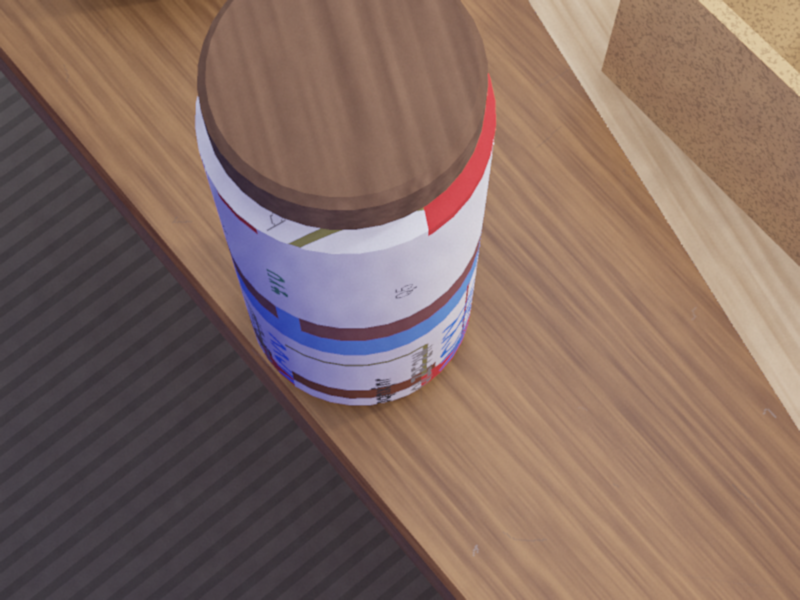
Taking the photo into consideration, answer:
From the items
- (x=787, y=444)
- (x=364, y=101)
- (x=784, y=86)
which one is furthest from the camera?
(x=787, y=444)

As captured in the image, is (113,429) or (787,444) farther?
(113,429)

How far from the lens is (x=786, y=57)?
47.6 centimetres

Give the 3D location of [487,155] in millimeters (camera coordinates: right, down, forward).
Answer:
(19, -31, 327)

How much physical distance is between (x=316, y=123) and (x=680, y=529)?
18.7 cm

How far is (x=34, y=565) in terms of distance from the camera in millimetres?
1085

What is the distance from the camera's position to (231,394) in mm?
1126

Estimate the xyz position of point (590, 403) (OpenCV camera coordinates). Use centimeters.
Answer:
(5.6, 3.0, 44.3)

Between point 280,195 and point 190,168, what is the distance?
6.69 inches

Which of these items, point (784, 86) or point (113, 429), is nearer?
point (784, 86)

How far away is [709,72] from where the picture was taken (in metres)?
0.422

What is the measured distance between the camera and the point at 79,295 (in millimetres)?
1152

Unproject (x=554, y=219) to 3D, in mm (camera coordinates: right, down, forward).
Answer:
(47, -25, 462)

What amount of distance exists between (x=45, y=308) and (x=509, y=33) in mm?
737

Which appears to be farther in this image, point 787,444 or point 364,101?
point 787,444

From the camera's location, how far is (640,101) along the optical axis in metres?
0.470

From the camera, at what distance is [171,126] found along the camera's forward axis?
1.550 ft

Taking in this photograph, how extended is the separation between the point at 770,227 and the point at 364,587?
2.228 ft

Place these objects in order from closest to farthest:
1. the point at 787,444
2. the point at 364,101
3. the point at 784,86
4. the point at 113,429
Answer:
the point at 364,101
the point at 784,86
the point at 787,444
the point at 113,429

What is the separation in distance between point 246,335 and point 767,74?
0.167 metres

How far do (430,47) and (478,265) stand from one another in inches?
5.95

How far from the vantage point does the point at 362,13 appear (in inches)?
12.43

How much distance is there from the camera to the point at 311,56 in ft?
1.025
